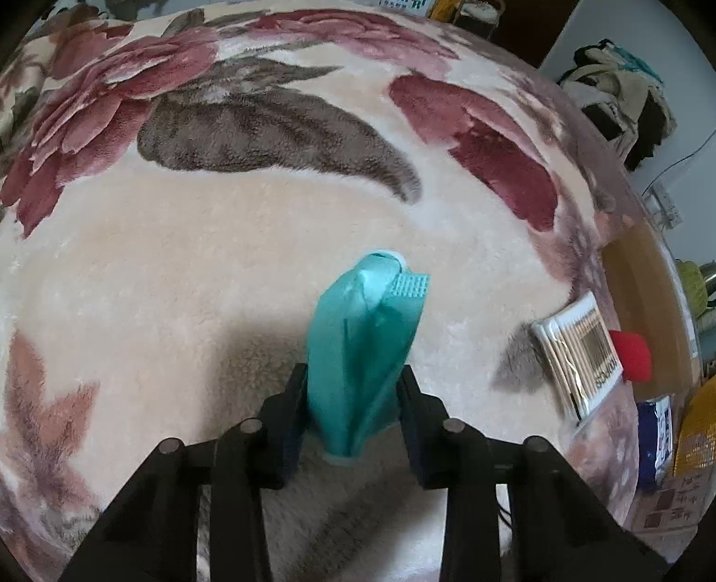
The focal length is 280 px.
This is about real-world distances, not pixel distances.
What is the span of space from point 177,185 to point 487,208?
8.98 inches

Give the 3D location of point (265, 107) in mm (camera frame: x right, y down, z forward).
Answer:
(-82, -166, 208)

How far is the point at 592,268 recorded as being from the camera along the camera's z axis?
20.7cm

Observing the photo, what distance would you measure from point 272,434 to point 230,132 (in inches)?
9.00

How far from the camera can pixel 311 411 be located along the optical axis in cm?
9.6

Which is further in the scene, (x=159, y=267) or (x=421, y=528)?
(x=159, y=267)

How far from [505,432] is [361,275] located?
124 millimetres

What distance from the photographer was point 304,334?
0.438 ft

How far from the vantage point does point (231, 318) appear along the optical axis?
0.135m

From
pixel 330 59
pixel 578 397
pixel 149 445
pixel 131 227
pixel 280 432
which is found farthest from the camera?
pixel 330 59

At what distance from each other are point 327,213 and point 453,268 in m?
0.080

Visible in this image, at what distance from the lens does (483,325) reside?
152 mm

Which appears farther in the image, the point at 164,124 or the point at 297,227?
the point at 164,124

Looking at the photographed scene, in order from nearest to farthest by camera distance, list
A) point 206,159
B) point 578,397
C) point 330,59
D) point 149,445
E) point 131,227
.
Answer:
point 149,445
point 578,397
point 131,227
point 206,159
point 330,59

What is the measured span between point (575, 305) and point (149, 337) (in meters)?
0.267

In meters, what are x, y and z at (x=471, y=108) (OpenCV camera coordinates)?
(0.128, -0.209, 0.258)

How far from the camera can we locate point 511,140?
9.49 inches

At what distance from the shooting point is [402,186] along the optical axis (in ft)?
0.570

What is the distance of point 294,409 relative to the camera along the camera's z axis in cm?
8.5

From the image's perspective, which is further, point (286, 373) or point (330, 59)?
point (330, 59)

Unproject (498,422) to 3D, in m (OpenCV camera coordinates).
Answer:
(0.080, 0.074, 0.135)

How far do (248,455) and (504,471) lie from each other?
71 millimetres

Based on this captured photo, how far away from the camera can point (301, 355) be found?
0.129 metres
